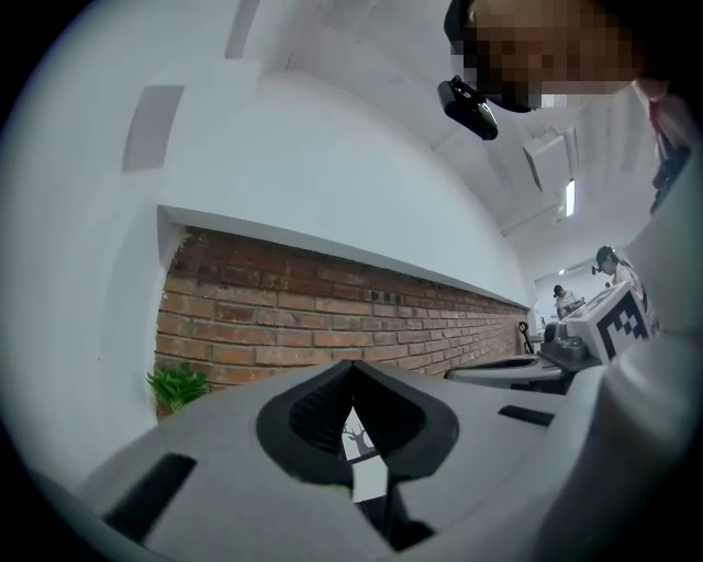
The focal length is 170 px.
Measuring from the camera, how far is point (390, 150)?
3.029 feet

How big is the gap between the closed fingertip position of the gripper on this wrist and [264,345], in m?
0.44

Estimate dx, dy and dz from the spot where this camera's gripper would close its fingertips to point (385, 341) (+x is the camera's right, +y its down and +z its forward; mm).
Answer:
(128, 201, 530)

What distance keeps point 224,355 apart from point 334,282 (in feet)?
1.39

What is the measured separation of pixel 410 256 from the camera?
644 mm

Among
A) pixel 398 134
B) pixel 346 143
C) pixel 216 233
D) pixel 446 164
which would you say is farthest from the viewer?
pixel 446 164

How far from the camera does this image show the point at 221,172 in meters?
0.35

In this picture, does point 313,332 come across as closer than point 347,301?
Yes

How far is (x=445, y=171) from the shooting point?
1.48m

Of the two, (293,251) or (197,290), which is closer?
(197,290)

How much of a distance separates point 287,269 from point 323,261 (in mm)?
140

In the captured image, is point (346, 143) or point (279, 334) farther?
point (346, 143)

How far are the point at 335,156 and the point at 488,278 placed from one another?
4.526 feet

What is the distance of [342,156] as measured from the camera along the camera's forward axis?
2.093 feet

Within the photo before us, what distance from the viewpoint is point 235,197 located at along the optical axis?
0.36m

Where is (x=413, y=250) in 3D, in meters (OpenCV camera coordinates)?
(0.262, -0.120, 0.669)

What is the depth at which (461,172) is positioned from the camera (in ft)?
5.83

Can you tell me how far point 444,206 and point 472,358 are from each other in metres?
1.10

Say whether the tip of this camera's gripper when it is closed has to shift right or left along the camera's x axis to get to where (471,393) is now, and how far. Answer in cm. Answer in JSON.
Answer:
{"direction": "right", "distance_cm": 4.4}

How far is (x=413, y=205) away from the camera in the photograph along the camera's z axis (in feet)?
2.61

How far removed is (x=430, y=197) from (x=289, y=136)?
0.88 m

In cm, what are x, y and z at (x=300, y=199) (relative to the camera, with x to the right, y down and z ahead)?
(-15.4, -24.3, 46.2)

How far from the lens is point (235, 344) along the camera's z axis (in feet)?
1.30

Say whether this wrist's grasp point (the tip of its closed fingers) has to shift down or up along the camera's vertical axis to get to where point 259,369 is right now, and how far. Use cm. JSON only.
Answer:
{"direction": "down", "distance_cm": 20.4}

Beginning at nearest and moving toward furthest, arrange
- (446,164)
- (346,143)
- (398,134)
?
(346,143)
(398,134)
(446,164)

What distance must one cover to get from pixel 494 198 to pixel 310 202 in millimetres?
3068

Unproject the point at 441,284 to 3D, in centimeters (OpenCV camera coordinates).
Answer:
(56.0, 3.5, 96.3)
